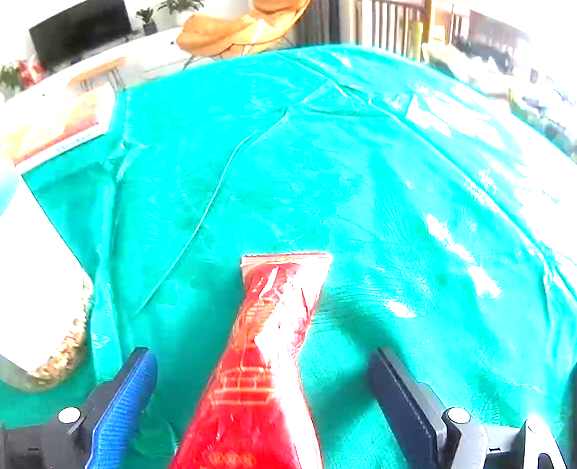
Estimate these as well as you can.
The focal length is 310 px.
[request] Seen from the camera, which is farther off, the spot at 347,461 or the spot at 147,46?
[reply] The spot at 147,46
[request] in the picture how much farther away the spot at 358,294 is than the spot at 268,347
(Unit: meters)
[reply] Around 0.056 metres
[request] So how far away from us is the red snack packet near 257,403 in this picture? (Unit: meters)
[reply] Around 0.067 metres
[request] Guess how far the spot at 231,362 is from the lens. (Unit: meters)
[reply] Around 0.079 metres
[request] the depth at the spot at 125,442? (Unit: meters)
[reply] Around 0.070 metres
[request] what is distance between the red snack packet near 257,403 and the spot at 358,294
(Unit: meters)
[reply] Around 0.084 metres
